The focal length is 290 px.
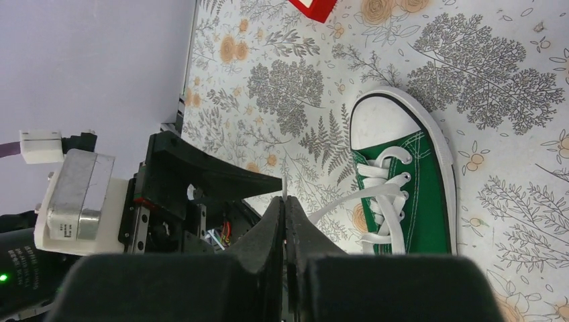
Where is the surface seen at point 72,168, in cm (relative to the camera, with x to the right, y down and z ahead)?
(-11.5, 0.2, 15.5)

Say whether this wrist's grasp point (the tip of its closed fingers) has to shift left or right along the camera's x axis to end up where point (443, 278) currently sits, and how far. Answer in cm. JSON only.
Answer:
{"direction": "right", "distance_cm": 1.8}

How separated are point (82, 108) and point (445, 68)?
2.151 ft

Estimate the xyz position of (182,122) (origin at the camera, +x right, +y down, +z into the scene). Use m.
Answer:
(-0.246, -0.098, 0.678)

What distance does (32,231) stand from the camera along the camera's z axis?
8.04 inches

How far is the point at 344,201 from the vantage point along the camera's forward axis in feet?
1.156

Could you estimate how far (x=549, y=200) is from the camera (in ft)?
0.747

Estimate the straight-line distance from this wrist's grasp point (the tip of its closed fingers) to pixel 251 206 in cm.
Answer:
36.3

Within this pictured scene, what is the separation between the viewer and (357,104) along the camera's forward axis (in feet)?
0.952

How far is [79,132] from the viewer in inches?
24.02

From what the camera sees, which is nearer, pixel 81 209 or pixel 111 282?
pixel 111 282

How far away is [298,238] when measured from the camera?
8.8 centimetres

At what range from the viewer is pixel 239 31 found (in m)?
0.471

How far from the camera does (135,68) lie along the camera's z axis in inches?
24.48

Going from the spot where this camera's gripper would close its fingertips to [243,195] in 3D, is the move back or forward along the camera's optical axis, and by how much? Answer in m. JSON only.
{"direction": "forward", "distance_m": 0.138}

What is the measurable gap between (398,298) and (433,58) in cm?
29.8

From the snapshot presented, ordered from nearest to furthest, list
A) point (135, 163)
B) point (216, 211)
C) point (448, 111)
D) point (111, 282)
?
point (111, 282) < point (448, 111) < point (216, 211) < point (135, 163)

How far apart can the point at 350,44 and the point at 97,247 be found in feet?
1.018

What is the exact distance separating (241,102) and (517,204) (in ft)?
1.288

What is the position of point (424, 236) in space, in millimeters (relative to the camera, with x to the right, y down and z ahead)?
(126, 66, 265)

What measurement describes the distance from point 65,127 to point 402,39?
25.46 inches

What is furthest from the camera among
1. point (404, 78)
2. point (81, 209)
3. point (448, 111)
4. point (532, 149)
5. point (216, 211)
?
point (216, 211)

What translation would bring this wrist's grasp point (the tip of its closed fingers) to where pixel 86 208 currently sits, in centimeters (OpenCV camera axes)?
(-10.4, 0.5, 0.0)

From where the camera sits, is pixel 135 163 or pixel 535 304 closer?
pixel 535 304

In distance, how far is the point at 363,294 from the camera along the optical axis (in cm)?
3.1

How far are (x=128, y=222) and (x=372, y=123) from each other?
223 mm

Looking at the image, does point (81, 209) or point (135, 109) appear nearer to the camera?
point (81, 209)
